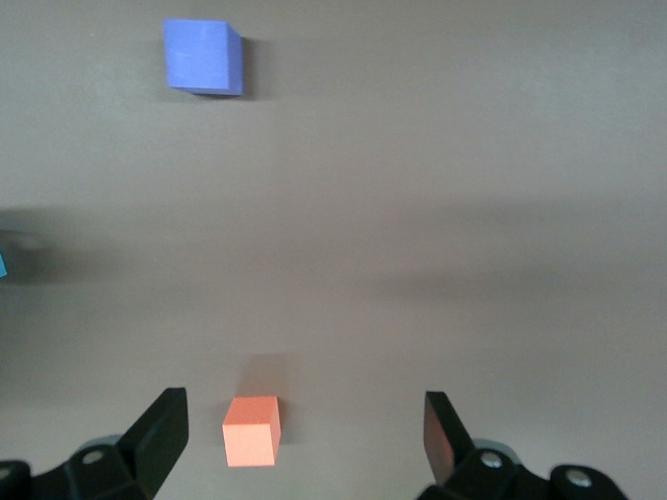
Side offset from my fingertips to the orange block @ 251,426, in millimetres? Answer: 92 mm left.
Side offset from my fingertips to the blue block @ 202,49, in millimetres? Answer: 114 mm left.
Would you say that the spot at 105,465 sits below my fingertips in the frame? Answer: Yes.
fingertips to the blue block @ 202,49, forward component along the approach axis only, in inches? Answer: Roughly 9.6 in ahead of the tips.
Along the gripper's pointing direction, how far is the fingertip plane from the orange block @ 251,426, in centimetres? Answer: I'd say 31.9 cm.
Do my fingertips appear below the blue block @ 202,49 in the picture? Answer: Yes.
